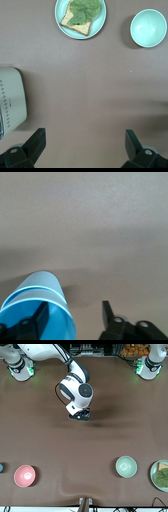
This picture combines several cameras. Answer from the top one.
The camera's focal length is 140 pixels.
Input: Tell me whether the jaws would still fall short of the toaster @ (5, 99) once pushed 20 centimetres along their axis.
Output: yes
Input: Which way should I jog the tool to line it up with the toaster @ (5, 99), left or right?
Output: left
